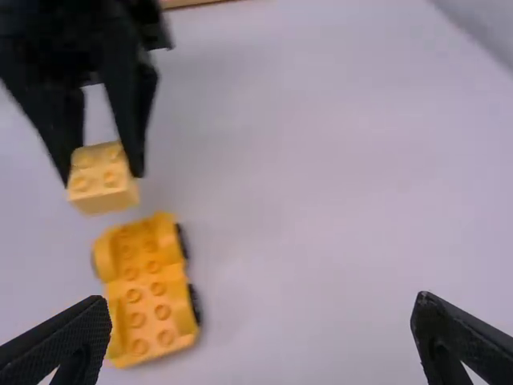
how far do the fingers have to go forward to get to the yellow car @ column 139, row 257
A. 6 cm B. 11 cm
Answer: B.
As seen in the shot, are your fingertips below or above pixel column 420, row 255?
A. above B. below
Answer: B.
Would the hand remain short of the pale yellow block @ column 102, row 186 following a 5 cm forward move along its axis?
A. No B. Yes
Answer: B.
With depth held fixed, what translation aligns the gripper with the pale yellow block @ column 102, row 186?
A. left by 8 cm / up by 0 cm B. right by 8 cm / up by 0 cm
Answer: A.
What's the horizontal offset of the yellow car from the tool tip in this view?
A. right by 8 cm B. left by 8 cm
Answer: B.
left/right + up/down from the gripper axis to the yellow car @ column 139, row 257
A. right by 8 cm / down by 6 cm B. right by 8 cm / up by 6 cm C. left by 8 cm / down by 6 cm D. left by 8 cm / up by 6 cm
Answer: C.
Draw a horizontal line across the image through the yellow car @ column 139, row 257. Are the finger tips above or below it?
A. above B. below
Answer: B.
